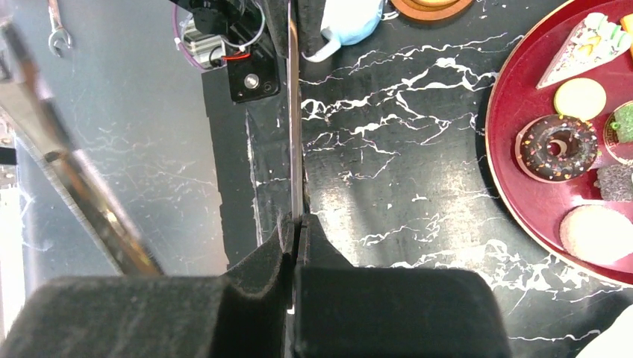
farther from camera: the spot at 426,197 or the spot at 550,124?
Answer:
spot at 426,197
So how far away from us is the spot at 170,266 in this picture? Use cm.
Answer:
46.0
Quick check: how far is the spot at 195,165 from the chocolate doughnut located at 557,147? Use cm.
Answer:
43.5
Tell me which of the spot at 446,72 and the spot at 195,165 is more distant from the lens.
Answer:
spot at 195,165
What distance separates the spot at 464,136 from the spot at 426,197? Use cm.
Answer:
8.1
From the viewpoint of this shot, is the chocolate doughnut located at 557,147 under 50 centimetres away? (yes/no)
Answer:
Yes.
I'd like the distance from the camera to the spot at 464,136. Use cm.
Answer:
36.6
